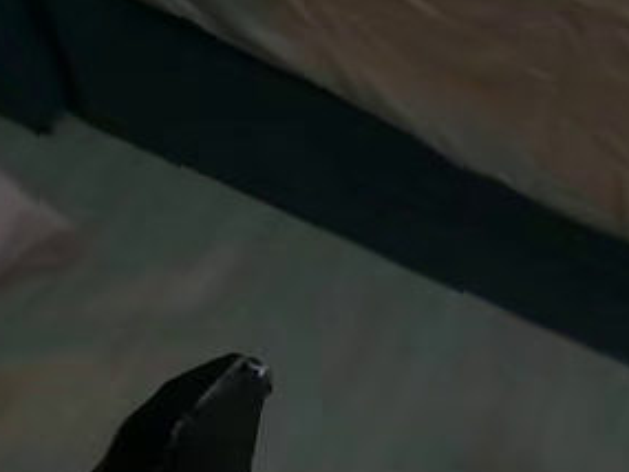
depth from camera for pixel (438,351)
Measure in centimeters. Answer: Approximately 82.9cm
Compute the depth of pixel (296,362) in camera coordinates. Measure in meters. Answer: Approximately 0.825m
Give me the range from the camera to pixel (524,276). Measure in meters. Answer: Approximately 0.809m
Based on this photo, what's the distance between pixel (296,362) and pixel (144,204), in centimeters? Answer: Approximately 21.4cm
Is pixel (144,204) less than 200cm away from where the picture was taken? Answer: Yes
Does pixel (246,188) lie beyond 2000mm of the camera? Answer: No
